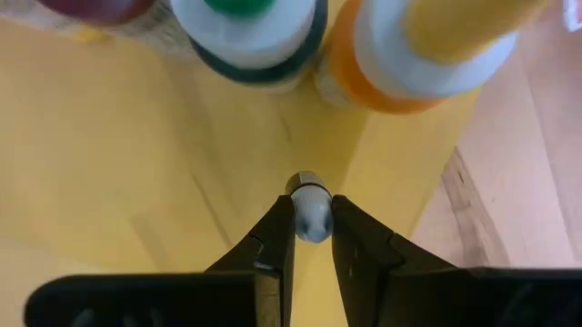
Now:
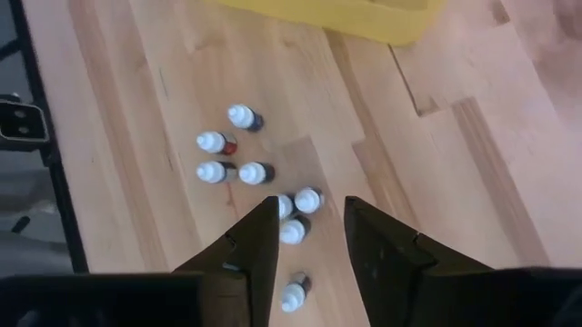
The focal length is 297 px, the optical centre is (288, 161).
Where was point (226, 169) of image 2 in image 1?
out of view
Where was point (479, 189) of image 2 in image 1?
out of view
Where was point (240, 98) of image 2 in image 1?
out of view
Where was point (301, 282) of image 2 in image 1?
out of view
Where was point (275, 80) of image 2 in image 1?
out of view
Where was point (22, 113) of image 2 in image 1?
out of view
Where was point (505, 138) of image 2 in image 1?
out of view
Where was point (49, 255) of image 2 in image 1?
out of view
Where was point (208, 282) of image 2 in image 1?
on the gripper
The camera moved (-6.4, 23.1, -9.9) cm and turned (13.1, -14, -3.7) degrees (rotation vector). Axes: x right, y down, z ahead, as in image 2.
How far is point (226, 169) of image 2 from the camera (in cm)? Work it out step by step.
In image 1: out of view, so can't triangulate
Estimated depth ≈ 25.7 cm
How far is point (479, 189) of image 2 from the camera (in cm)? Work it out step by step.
In image 1: out of view, so can't triangulate
Estimated depth ≈ 22.4 cm
